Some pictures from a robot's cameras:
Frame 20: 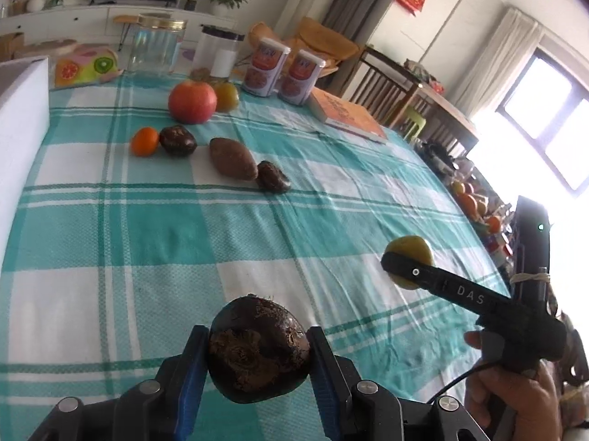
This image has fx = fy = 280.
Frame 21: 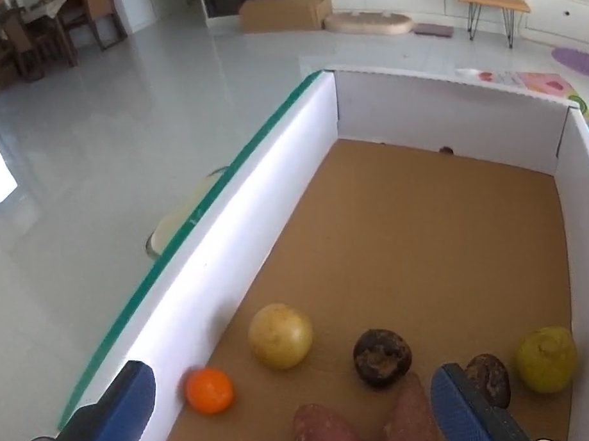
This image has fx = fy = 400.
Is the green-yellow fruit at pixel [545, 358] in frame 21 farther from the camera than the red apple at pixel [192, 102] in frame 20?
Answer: no
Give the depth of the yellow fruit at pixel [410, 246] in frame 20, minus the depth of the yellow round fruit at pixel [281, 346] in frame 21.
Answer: -44 millimeters
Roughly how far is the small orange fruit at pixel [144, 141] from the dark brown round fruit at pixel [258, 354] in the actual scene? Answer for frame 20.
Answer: 269 millimeters
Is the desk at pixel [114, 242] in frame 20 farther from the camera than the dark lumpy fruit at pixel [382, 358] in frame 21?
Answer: no
